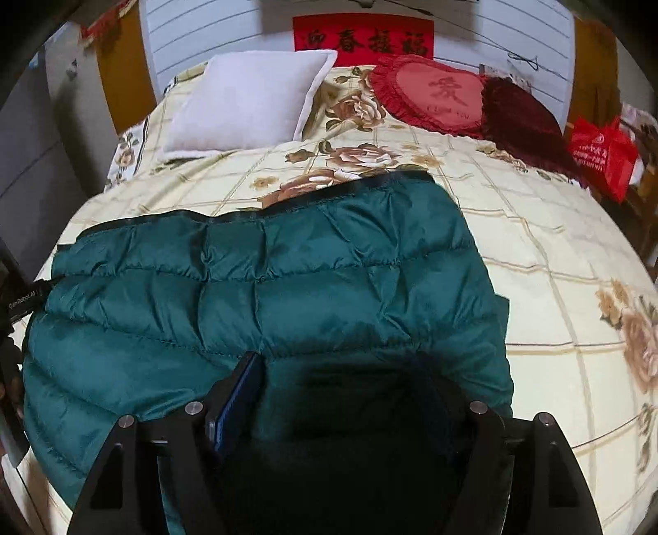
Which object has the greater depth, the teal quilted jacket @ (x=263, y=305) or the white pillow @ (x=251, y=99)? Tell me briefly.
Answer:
The white pillow is further.
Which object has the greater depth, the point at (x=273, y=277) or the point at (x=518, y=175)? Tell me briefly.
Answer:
The point at (x=518, y=175) is further.
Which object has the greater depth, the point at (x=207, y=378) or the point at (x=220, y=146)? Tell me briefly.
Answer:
The point at (x=220, y=146) is further.
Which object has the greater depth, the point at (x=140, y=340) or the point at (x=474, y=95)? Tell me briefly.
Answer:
The point at (x=474, y=95) is further.
